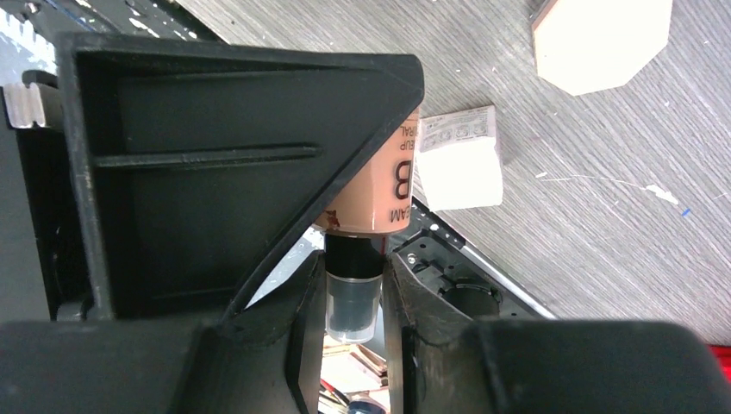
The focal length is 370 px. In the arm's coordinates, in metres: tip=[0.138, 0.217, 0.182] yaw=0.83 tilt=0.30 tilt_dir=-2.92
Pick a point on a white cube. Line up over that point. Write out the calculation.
White cube: at (458, 154)
Where the gripper would land: (353, 256)
Gap right in the picture ≈ 0.039 m
Gap up in the picture ≈ -0.024 m, ignoring height (the point only appears above the landing spot because of the viewpoint)
Picture right, in the arm's axes = (cos(yaw), sin(yaw)) = (cos(0.83), sin(0.83)) = (0.675, 0.738)
Picture up, in the arm's axes = (-sin(yaw), cos(yaw)) = (-0.738, 0.675)
Move = gap right × picture right + gap up × picture up = 0.039 × (0.675, 0.738) + (-0.024) × (-0.738, 0.675) = (0.044, 0.013) m
Target = tip + move = (0.138, 0.217) + (0.044, 0.013) = (0.182, 0.230) m
Distance to move = √(0.044² + 0.013²) = 0.046 m
Lined up before moving (within 0.02 m)? 0.046 ≥ 0.02, so no
